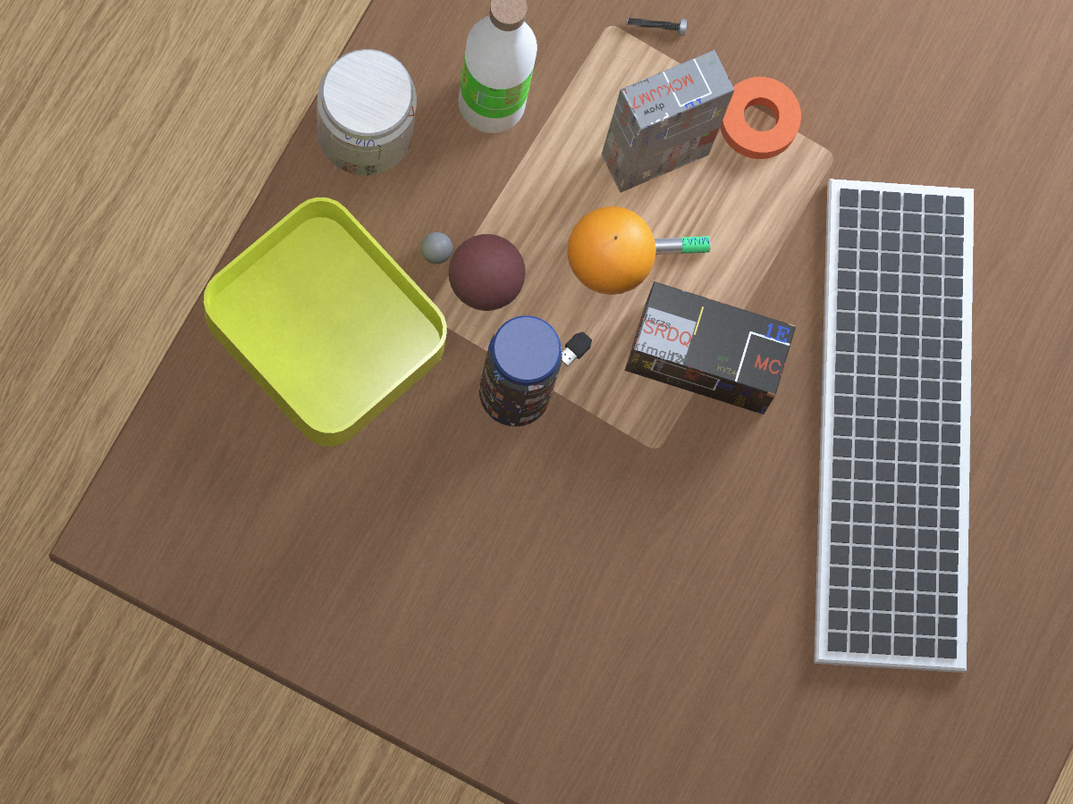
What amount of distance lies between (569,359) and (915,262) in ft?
1.048

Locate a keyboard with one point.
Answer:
(895,427)

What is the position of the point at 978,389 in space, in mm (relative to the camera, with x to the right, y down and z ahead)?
(389, -11, 2762)

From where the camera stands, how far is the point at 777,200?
2.791m

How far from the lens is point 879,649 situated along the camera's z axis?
8.798 ft

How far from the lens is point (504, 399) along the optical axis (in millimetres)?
2638

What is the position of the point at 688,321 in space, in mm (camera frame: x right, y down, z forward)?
(130, -69, 2683)

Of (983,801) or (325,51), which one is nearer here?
(983,801)

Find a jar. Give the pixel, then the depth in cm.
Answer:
(366, 112), 267.2 cm

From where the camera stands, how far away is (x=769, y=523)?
2.719 metres

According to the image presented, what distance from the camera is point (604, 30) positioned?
281.8 centimetres

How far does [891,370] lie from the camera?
2.743m

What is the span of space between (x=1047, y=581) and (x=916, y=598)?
0.397ft

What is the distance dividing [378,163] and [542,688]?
47.8 centimetres

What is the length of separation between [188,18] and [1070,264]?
4.151ft

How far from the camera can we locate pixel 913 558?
2.703 meters

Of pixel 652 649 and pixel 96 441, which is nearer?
pixel 652 649

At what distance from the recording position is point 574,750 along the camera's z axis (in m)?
2.658
